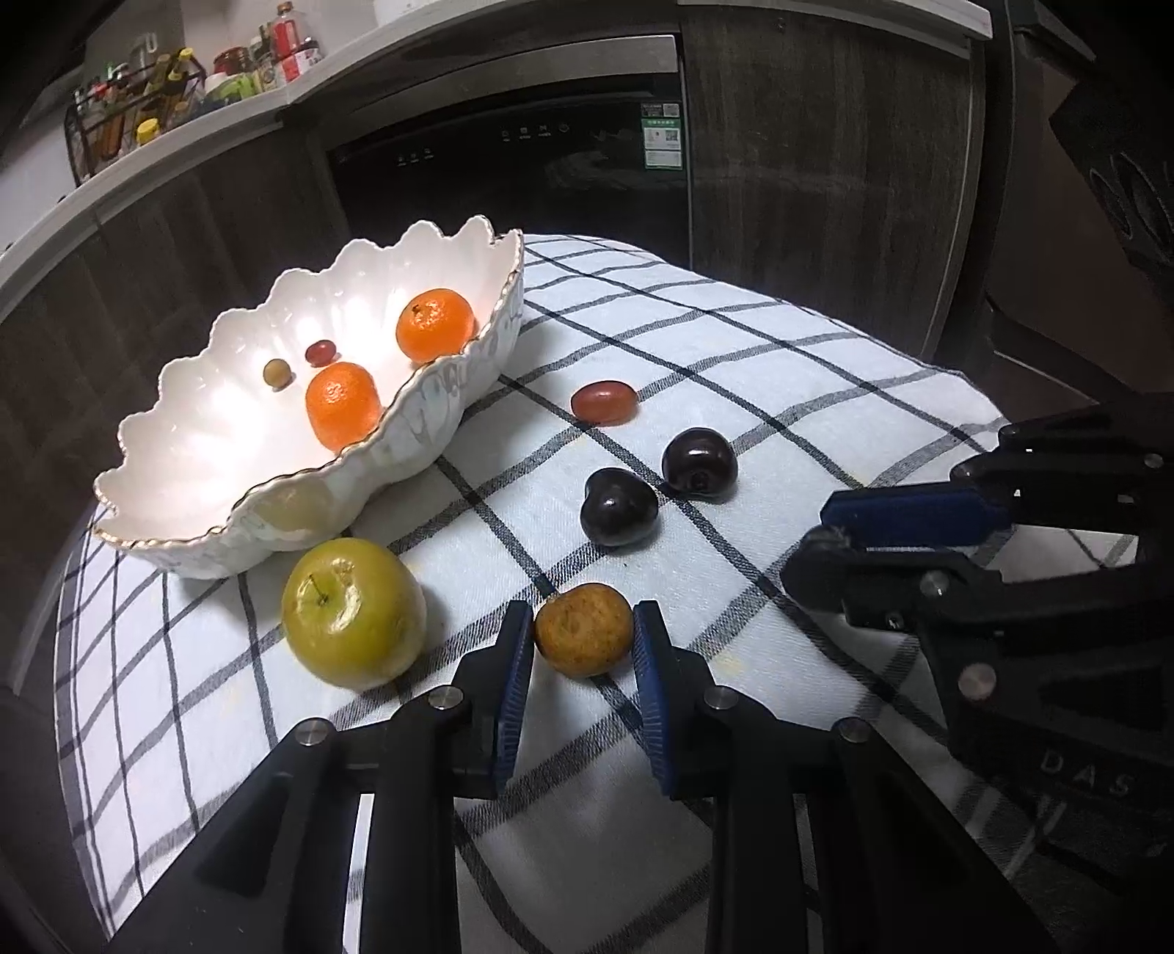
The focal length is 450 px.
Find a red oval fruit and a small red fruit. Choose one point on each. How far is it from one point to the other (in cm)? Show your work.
Red oval fruit: at (604, 401), depth ~ 19.4 cm
Small red fruit: at (321, 353), depth ~ 26.8 cm
Offset across the image ~ 20.3 cm
Depth offset = 26.8 - 19.4 = 7.4 cm
Distance = sqrt(offset across the image**2 + depth offset**2) = sqrt(20.3**2 + 7.4**2) = 21.6 cm
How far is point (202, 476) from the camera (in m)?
0.209
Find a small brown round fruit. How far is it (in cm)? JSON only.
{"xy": [583, 636], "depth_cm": 10.9}
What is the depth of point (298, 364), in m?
0.279
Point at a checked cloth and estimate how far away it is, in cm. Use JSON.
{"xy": [770, 381], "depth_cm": 20.1}
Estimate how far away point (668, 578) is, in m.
0.148
